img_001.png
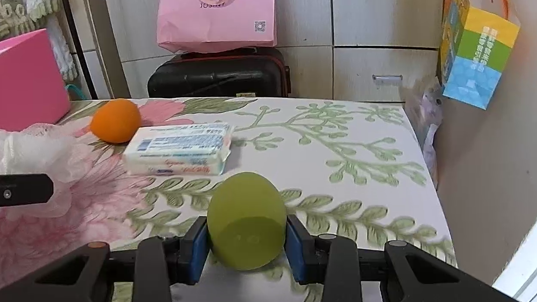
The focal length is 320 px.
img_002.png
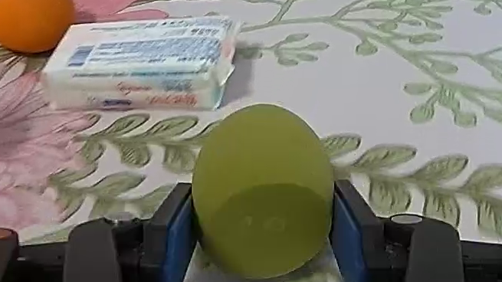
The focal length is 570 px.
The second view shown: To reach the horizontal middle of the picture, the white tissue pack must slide right.
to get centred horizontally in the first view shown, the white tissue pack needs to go right.
